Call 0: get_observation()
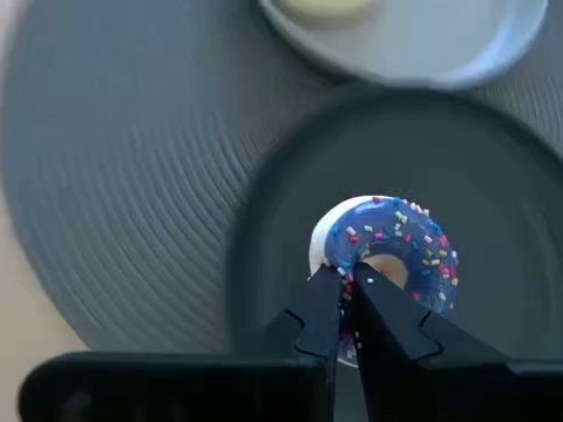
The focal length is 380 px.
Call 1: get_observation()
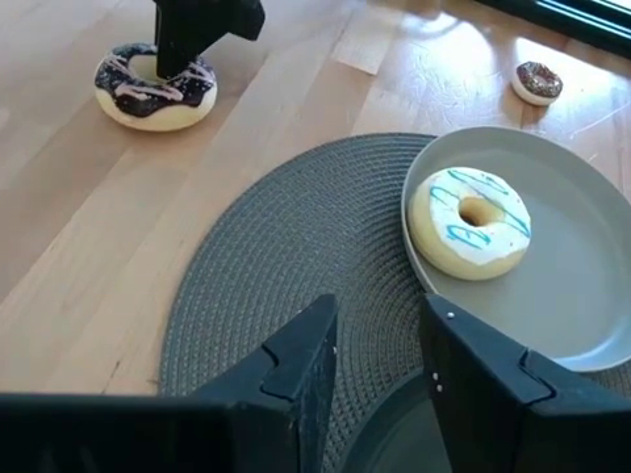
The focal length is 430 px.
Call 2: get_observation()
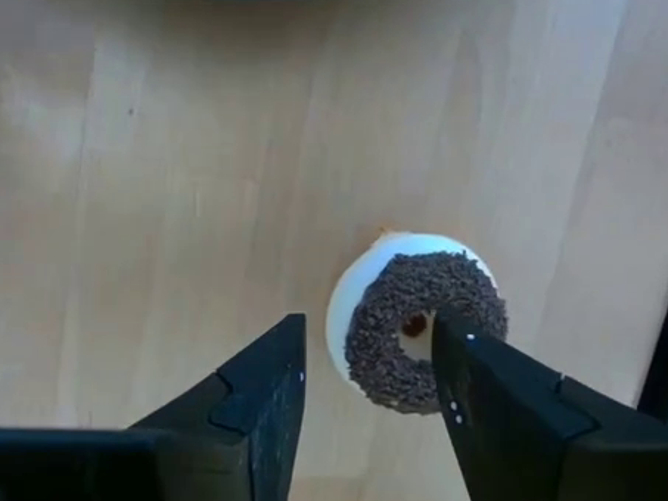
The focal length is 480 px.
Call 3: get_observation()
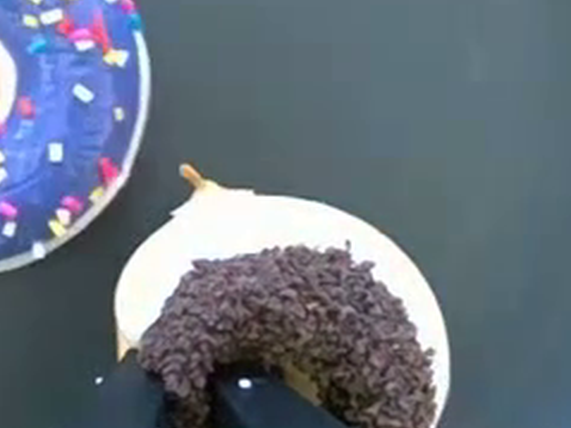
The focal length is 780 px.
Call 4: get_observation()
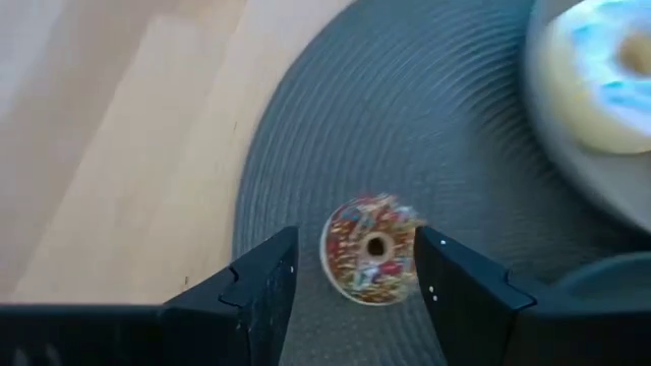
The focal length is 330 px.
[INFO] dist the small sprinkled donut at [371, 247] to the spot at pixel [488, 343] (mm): 76
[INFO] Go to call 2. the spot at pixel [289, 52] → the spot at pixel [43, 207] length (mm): 76
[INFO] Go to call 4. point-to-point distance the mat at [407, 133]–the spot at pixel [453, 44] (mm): 66
